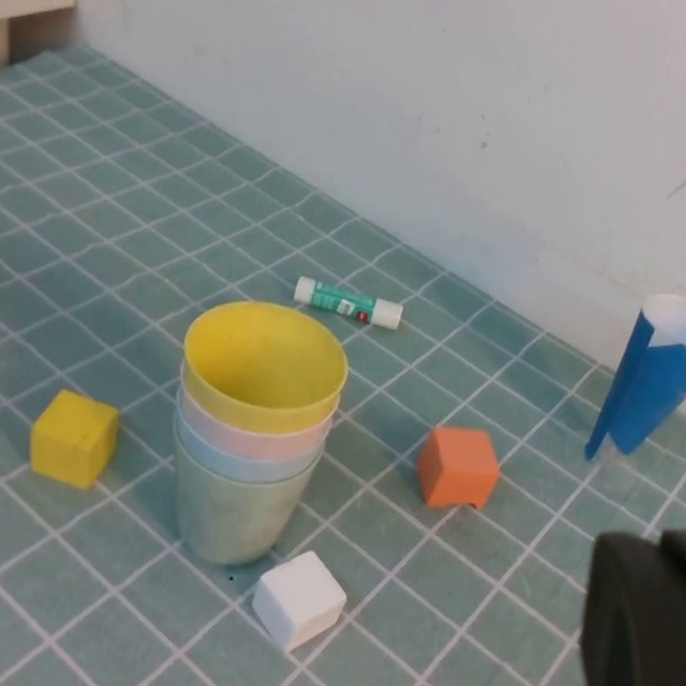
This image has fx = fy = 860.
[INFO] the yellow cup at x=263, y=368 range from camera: 17.3 inches
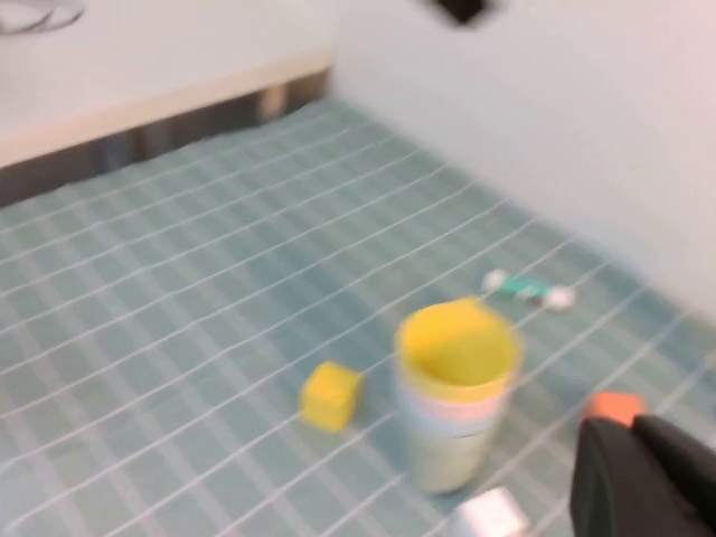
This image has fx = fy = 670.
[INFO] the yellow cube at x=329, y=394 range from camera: 21.5 inches
